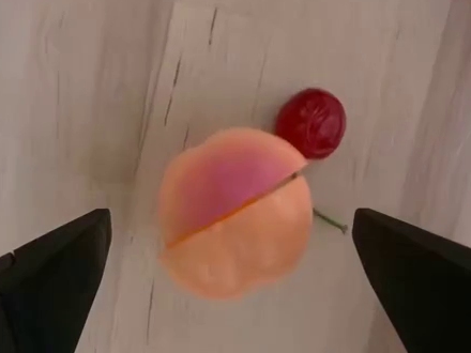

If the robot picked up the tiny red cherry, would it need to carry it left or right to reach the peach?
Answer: left
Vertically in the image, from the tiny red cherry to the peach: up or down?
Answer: down
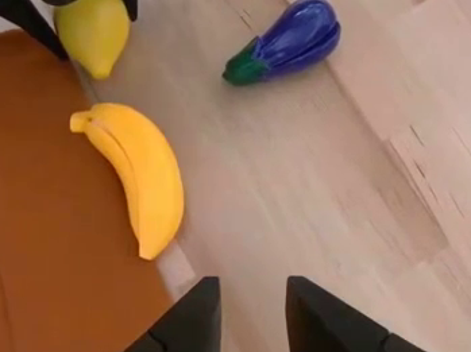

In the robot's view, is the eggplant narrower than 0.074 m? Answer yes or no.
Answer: Yes.
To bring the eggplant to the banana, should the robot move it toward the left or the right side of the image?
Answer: left
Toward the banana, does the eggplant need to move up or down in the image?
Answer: down
